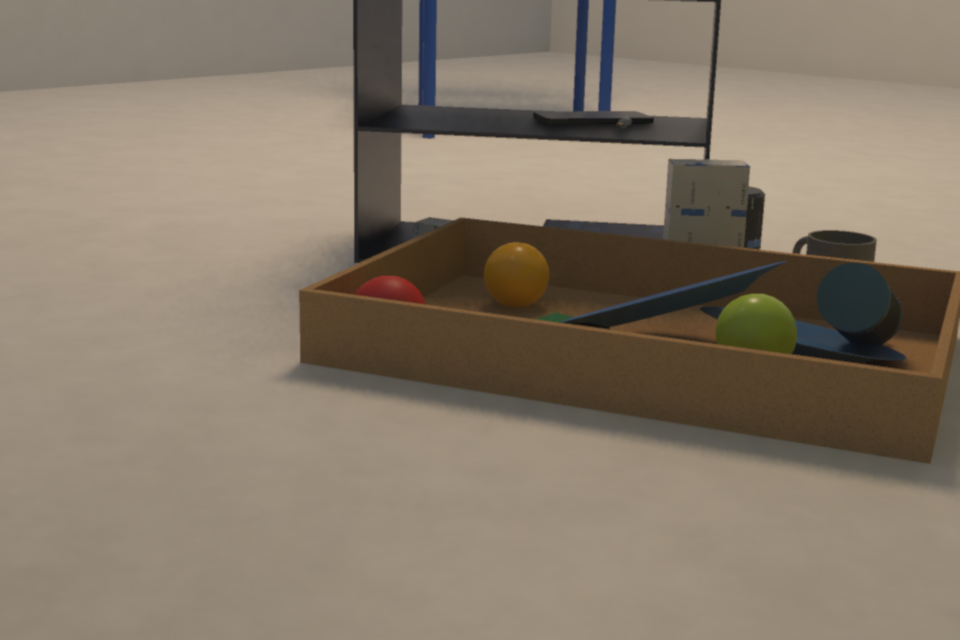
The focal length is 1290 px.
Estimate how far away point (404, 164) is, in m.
2.45
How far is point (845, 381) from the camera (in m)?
1.08
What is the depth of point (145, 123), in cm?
290.0
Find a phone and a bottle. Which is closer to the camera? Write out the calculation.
Phone: at (591, 117), depth ≈ 172.2 cm
Bottle: at (859, 304), depth ≈ 124.7 cm
Depths: 124.7 < 172.2
Closer to the camera: bottle
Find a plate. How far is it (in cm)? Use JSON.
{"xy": [675, 299], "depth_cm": 120.9}
